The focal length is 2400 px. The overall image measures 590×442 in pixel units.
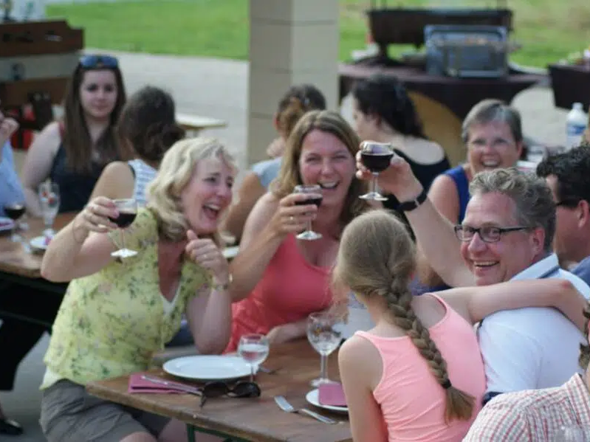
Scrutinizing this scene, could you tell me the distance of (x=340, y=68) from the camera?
2095 cm

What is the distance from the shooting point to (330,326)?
7328 mm

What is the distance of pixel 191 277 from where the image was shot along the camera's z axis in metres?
8.40

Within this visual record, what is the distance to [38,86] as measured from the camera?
23.5 metres

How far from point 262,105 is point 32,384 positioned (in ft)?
26.1

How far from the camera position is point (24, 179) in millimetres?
11847

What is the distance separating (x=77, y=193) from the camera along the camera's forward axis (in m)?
11.9

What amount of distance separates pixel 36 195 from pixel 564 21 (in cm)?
4427

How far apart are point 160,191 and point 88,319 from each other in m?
0.52

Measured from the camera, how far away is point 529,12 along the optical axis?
58609 mm

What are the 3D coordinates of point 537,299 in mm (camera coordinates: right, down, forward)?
(638, 206, 6299)

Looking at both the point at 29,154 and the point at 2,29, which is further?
the point at 2,29

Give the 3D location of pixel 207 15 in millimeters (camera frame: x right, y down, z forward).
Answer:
(-2379, -5605, 65507)

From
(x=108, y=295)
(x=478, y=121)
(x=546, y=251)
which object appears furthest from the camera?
(x=478, y=121)

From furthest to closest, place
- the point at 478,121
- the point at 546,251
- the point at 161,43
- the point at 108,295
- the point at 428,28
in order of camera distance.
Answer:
the point at 161,43 > the point at 428,28 > the point at 478,121 > the point at 108,295 > the point at 546,251

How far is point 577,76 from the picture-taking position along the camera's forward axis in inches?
783

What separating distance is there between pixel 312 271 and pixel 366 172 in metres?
1.06

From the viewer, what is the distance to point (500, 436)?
4.79 m

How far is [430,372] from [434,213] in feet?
6.25

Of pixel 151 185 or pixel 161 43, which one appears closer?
pixel 151 185

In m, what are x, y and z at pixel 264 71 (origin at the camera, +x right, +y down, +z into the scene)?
(-0.25, -1.23, 19.67)

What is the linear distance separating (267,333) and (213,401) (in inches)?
80.5

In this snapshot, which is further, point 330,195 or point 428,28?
point 428,28
